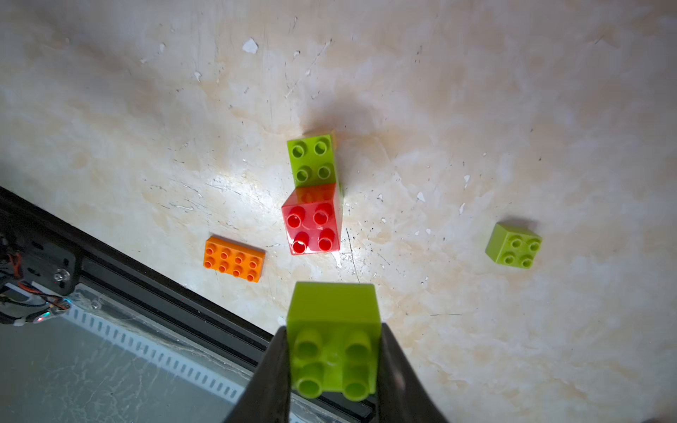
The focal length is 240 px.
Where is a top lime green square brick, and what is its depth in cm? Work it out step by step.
Pixel: (311, 152)
Edge pixels: (290, 164), (334, 157)
Span in pixels = √((334 - 290)² + (164 - 157)²) = 45 px
True span ≈ 3.2 cm
Depth = focal length × true span / span in pixels = 240 × 3.2 / 45 = 17.1 cm
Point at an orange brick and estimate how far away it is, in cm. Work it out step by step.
Pixel: (231, 259)
Edge pixels: (204, 250), (261, 268)
Span in pixels = √((261 - 204)² + (268 - 250)²) = 60 px
True span ≈ 6.3 cm
Depth = focal length × true span / span in pixels = 240 × 6.3 / 60 = 25.2 cm
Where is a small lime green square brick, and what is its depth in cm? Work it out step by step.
Pixel: (332, 318)
Edge pixels: (287, 339), (379, 343)
Span in pixels = √((379 - 287)² + (343 - 339)²) = 92 px
True span ≈ 3.2 cm
Depth = focal length × true span / span in pixels = 240 × 3.2 / 92 = 8.3 cm
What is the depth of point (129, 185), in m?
0.254
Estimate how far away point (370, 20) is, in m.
0.191
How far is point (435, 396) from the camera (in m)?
0.308
